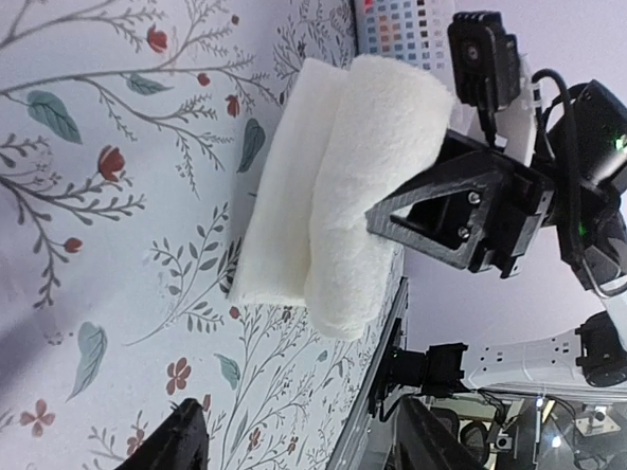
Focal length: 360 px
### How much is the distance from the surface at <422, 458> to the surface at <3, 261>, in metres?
0.120 metres

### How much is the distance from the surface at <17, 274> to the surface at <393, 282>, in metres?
0.565 metres

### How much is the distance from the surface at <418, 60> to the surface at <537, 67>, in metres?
0.349 metres

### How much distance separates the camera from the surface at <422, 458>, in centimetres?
7.3 centimetres

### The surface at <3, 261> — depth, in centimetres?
7.3 centimetres

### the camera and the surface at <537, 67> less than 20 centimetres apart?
no

